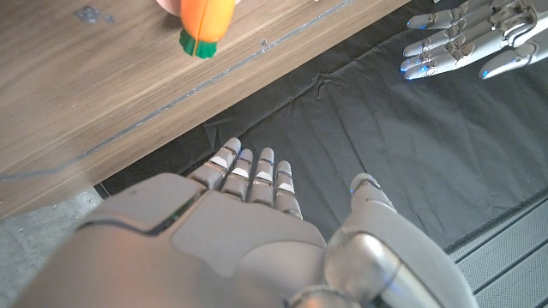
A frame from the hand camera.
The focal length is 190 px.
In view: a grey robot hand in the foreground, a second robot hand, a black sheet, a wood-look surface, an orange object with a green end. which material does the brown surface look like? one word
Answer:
Wood
how far away is the carrot at (206, 21) from the surface at (405, 202)
(Unit: centimetres)
Answer:
76.4
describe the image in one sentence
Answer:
A grey robot hand reaches over a black sheet beside a wood-look surface, with another robot hand at the upper right and part of an orange and green object at the top.
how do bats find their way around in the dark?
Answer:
Many bats use echolocation, making high-pitched calls and listening for the echoes.
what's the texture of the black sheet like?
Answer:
smooth with some wrinkles
